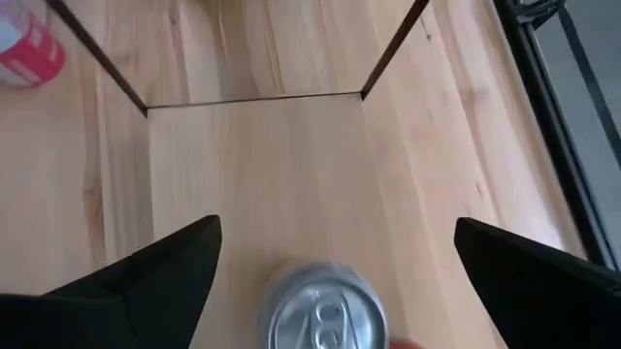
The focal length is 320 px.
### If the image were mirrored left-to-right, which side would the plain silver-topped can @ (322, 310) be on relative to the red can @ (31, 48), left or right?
Left

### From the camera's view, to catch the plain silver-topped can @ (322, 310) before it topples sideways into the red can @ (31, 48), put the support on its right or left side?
Left

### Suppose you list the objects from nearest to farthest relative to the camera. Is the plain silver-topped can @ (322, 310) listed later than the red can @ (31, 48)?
No

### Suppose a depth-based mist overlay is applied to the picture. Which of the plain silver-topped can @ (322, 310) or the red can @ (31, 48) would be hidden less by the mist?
The plain silver-topped can

